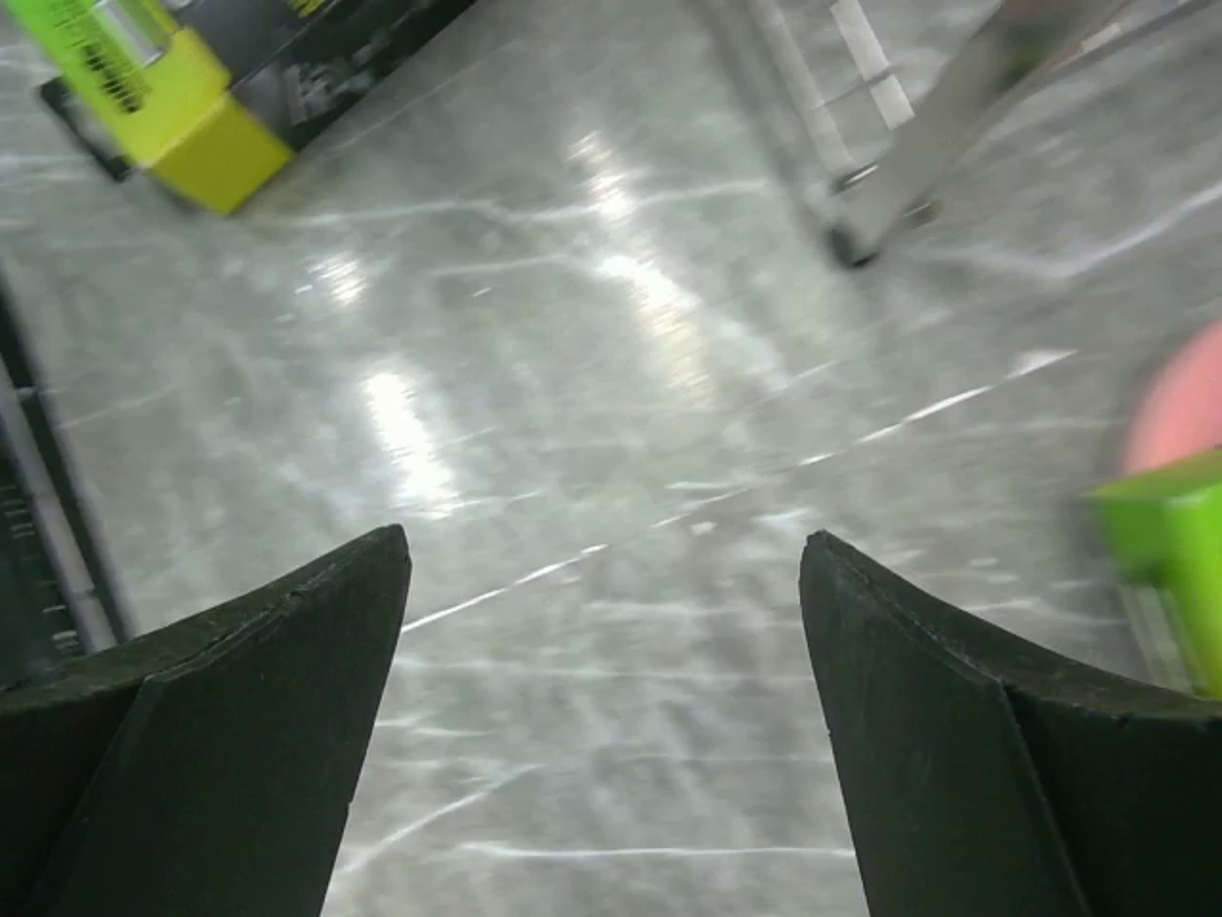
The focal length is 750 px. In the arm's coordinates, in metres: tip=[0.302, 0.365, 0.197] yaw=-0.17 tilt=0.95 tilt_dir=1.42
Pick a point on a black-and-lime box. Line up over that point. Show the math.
Black-and-lime box: at (205, 90)
Spot straight below the gripper: (627, 527)
Gap right in the picture ≈ -0.162 m
Gap up in the picture ≈ 0.168 m
Picture right, in the arm's axes = (cos(yaw), sin(yaw)) = (cos(-0.17), sin(-0.17)) = (0.986, -0.169)
Picture up, in the arm's axes = (-sin(yaw), cos(yaw)) = (0.169, 0.986)
Move = gap right · picture right + gap up · picture up = -0.162 · (0.986, -0.169) + 0.168 · (0.169, 0.986) = (-0.131, 0.193) m
Goal = tip + move = (0.302, 0.365) + (-0.131, 0.193) = (0.171, 0.558) m
Length of the move = √((-0.131)² + 0.193²) = 0.233 m
Lined up to begin with (within 0.02 m)? 0.233 ≥ 0.02, so no
